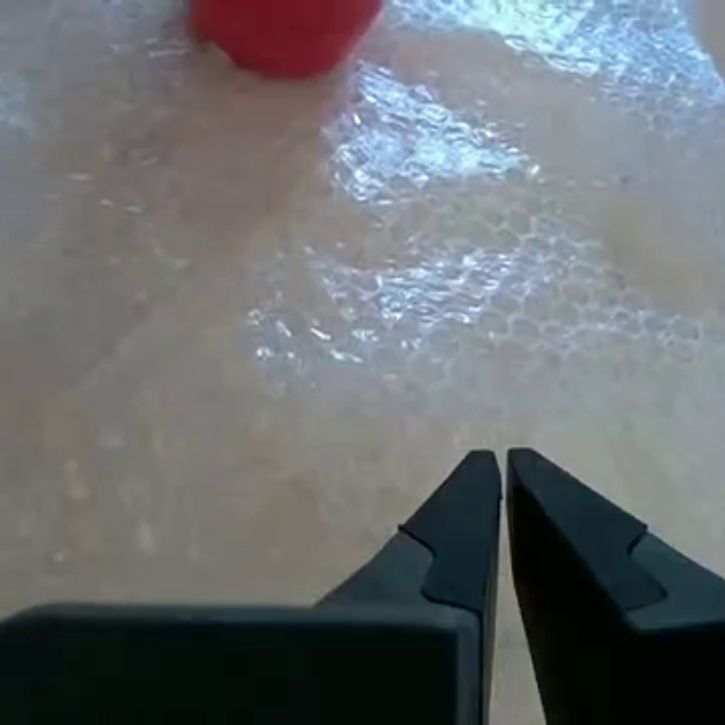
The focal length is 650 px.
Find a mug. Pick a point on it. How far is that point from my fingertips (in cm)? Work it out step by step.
Where the fingertips would meet: pixel (483, 484), depth ≈ 11.0 cm
Mug: pixel (280, 31), depth ≈ 21.2 cm
Ahead = object depth − fingertip depth = 21.2 − 11.0 = 10.2 cm
Right of the fingertips ≈ -5.6 cm
Down from the fingertips ≈ -13.0 cm
Straight-line distance = √(ahead² + right² + down²) = √(10.2² + (-5.6)² + (-13.0)²) = 17.4 cm
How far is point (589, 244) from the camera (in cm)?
24.1
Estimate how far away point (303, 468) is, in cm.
17.2
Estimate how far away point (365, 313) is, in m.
0.20
